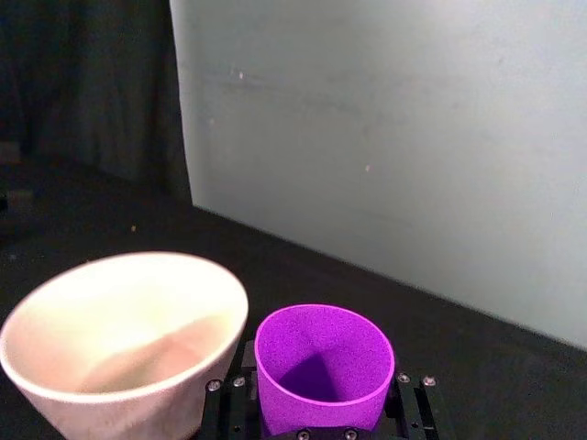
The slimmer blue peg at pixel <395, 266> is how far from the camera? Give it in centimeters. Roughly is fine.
This photo doesn't show any slimmer blue peg.

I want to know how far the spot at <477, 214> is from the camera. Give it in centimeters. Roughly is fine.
Close to 64 cm.

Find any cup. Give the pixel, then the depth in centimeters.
<323, 362>, 16 cm

